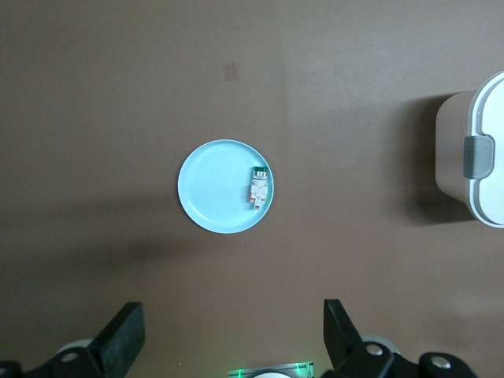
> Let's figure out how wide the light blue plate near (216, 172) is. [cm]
18.4 centimeters
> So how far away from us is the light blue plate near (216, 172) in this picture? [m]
0.591 meters
